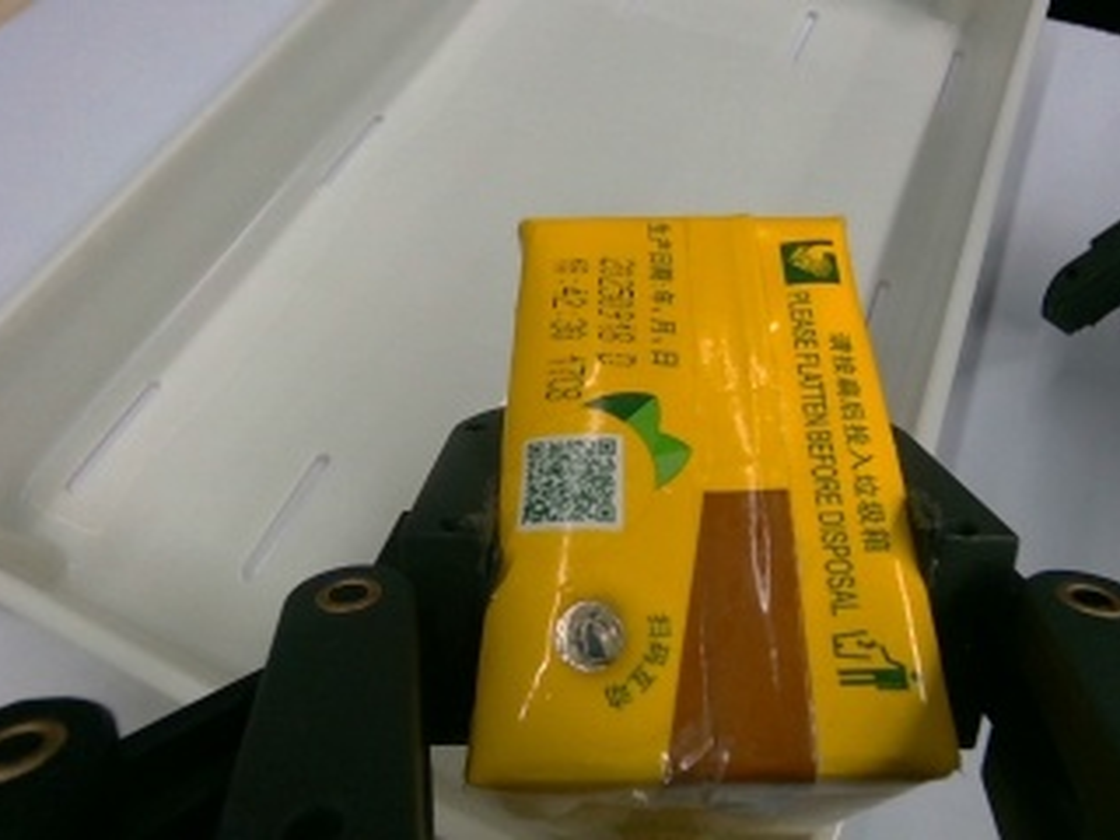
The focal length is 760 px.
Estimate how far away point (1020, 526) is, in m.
0.188
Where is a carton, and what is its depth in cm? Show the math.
Position in the image: (712, 502)
Edge pixels: (502, 511), (904, 511)
Span in pixels = 904 - 502 = 402 px
True span ~ 4.2 cm
Distance from the camera = focal length * true span / span in pixels = 760 * 4.2 / 402 = 7.9 cm
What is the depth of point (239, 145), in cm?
22.5
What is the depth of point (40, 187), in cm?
24.5
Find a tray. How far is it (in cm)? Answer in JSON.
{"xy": [89, 400], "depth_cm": 19.8}
